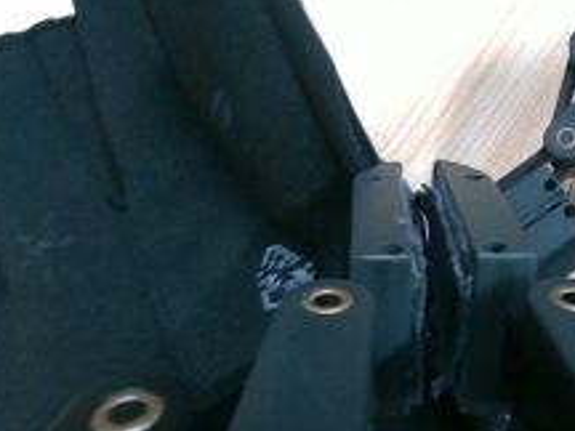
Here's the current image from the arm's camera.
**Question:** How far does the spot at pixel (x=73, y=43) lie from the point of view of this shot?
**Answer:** 6.3 inches

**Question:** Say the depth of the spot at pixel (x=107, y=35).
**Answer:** 6.2 inches

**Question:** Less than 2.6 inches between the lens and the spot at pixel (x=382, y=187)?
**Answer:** No

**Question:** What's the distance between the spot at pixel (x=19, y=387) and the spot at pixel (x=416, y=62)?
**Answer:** 5.7 inches

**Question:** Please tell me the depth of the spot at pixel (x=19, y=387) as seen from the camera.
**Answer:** 4.4 inches

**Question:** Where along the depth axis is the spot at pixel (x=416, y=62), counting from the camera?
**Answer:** 7.4 inches

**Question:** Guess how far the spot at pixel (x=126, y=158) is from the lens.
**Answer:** 5.8 inches

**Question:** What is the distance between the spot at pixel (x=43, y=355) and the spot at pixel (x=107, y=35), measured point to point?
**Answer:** 3.3 inches

